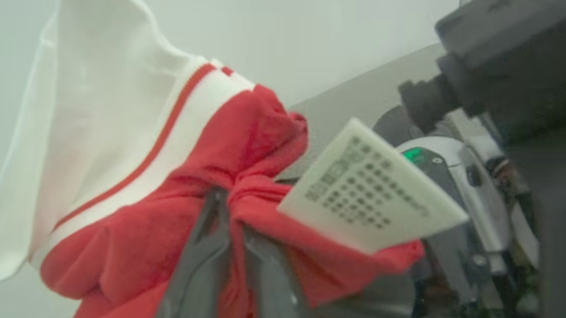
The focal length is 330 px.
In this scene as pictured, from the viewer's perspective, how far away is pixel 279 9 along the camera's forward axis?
2.582ft

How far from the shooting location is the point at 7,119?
419mm

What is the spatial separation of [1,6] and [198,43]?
1.087ft

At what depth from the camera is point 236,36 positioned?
28.12 inches

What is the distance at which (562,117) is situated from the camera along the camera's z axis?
10.1 centimetres

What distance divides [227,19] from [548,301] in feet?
2.296

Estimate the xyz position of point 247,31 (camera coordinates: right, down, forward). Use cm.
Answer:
(-7.9, -28.1, 73.3)

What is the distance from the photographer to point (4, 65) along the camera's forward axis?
405mm

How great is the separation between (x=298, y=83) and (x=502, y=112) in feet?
2.727

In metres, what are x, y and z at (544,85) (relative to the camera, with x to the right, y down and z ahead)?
(0.071, -0.020, 0.098)

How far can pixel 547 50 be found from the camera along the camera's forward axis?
0.095m

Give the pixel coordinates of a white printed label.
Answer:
[371,195]

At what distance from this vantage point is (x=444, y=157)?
0.515ft

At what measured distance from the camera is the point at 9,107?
419mm

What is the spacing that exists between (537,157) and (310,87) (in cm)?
88.7
